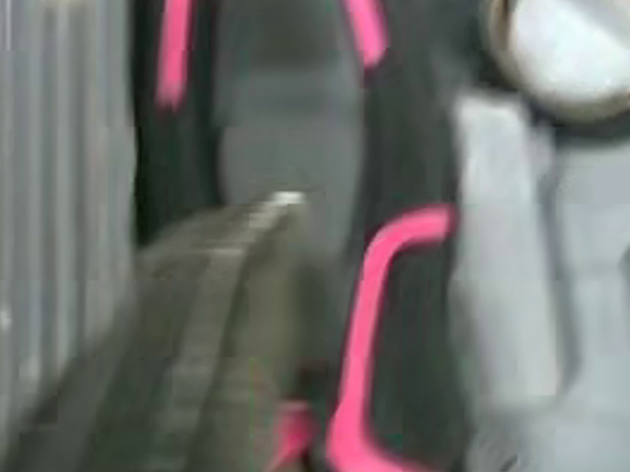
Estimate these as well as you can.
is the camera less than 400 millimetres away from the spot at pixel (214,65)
yes
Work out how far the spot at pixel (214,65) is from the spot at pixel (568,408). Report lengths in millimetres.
87
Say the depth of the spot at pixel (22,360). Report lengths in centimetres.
15.5
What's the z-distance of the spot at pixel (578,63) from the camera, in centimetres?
16.8
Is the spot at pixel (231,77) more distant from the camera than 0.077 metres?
yes
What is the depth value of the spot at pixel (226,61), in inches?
6.8
